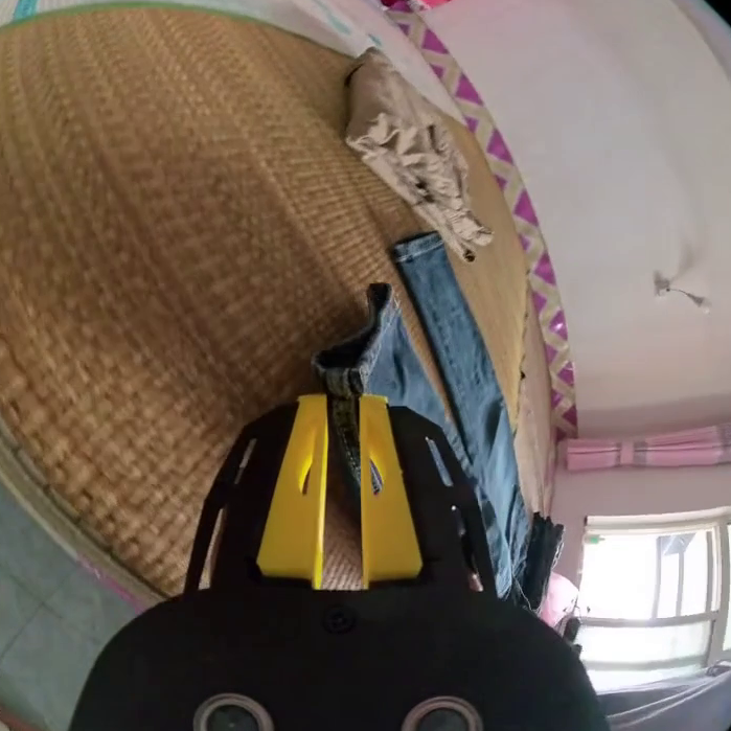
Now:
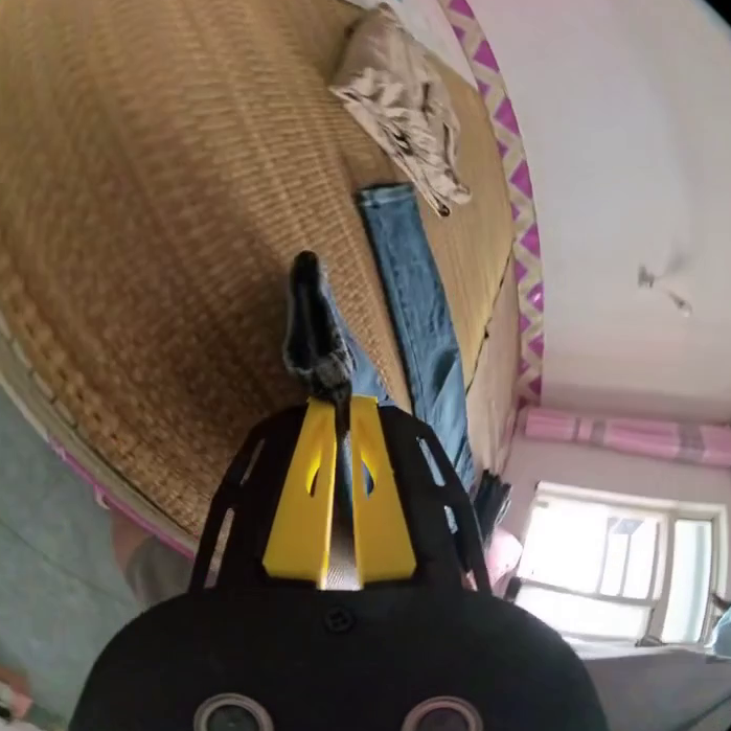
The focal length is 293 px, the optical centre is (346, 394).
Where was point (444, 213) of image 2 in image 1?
[470, 258]
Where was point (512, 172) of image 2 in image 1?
[515, 203]
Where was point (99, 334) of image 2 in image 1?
[127, 437]
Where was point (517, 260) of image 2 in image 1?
[534, 292]
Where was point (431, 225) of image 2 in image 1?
[461, 272]
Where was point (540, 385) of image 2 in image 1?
[575, 415]
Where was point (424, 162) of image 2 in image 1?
[445, 208]
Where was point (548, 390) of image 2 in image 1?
[584, 419]
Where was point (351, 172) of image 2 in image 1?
[381, 227]
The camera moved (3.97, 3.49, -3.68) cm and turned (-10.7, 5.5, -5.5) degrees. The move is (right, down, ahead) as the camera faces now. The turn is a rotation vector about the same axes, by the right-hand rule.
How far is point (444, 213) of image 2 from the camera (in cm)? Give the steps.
Match in image 1: (470, 258)
Lens distortion: too large to triangulate
Estimated depth ≈ 71.3 cm
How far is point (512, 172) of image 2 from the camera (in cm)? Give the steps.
Match in image 1: (515, 203)
Lens distortion: too large to triangulate
Estimated depth ≈ 175.4 cm
